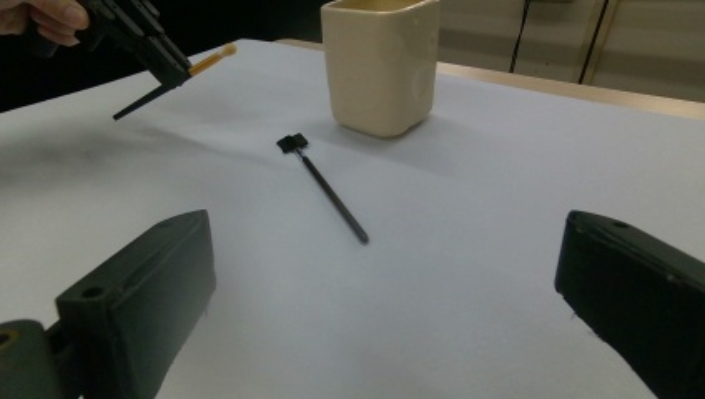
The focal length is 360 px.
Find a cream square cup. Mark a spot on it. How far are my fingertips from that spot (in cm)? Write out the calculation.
Where the fingertips would meet: pixel (380, 219), depth ≈ 11.2 cm
Cream square cup: pixel (379, 32), depth ≈ 27.4 cm
Forward = object depth − fingertip depth = 27.4 − 11.2 = 16.2 cm
Right of the fingertips ≈ 1.3 cm
Down from the fingertips ≈ -13.3 cm
Straight-line distance = √(forward² + right² + down²) = √(16.2² + 1.3² + (-13.3)²) = 21.0 cm
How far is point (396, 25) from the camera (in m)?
0.27
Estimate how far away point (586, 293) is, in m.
0.08
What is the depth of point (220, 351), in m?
0.18
